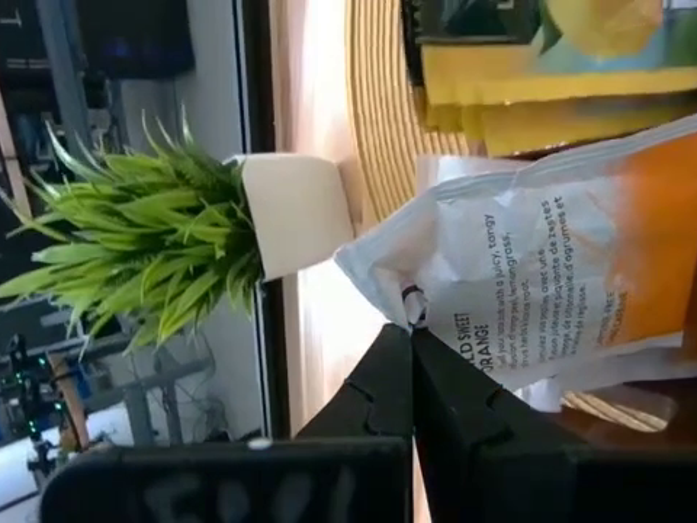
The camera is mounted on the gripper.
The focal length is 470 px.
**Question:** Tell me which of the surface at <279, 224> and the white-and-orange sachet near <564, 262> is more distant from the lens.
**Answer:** The surface at <279, 224>.

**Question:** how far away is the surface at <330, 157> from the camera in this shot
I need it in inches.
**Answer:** 11.5 inches.

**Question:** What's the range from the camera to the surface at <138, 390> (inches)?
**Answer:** 116.9 inches.

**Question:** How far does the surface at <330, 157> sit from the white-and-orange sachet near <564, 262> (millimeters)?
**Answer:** 212 millimeters.

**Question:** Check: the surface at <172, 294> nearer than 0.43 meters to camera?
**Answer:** Yes.

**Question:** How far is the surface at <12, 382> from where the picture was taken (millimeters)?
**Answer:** 3099 millimeters.

